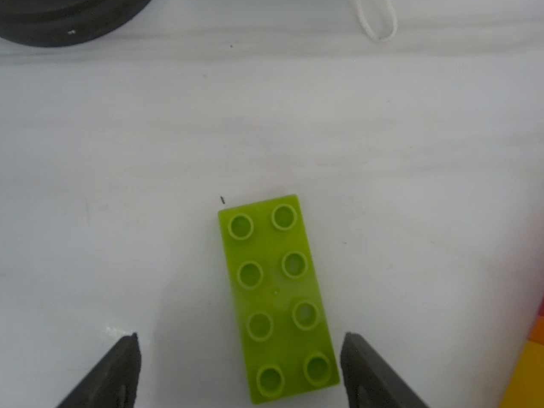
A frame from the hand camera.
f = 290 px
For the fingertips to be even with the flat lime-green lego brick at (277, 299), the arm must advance 13 mm.
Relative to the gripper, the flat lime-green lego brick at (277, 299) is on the right.
